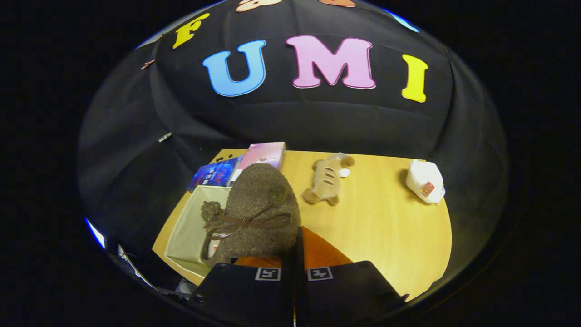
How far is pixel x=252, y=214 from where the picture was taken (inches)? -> Looks like 5.0 inches.
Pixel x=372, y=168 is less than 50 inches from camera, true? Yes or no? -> Yes
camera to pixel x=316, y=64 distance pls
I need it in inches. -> The camera is 17.7 inches from pixel x=316, y=64.
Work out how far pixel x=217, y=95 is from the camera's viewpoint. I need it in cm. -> Close to 60.4 centimeters.
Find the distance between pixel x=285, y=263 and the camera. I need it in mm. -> About 82 millimeters from the camera.
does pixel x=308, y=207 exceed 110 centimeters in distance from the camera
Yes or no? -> No
